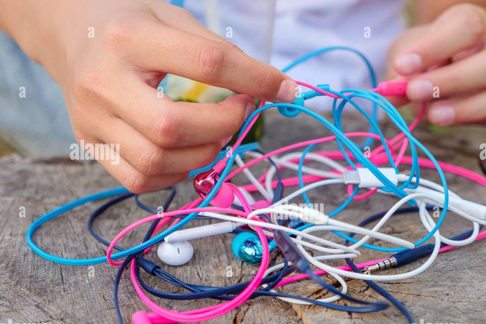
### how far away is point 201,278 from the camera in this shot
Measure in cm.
It's about 35.8 centimetres away.

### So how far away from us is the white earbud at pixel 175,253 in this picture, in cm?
Close to 36.1 centimetres.

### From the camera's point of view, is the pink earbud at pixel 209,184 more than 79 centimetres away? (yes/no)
no

